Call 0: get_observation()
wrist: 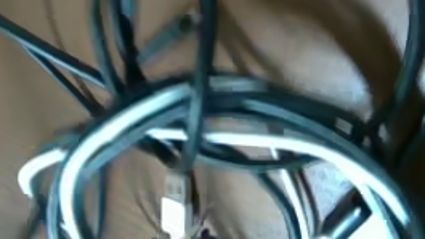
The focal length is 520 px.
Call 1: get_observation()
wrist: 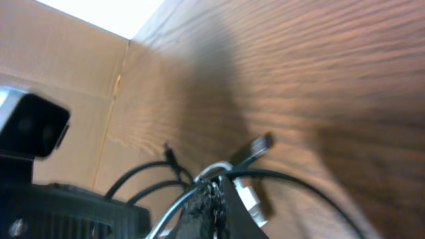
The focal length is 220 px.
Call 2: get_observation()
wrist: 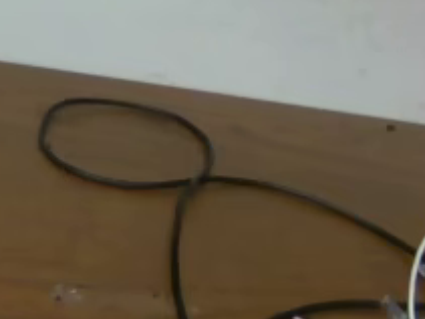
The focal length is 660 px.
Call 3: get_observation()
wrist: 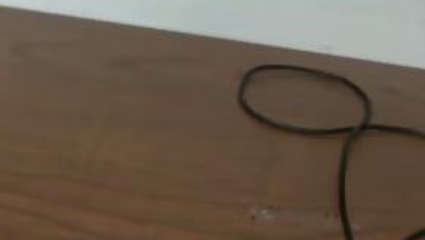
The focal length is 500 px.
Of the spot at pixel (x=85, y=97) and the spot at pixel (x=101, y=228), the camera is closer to the spot at pixel (x=101, y=228).
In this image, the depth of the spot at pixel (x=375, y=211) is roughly 37.3 centimeters.
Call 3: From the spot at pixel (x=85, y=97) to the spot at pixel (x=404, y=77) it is 36.9 centimeters.
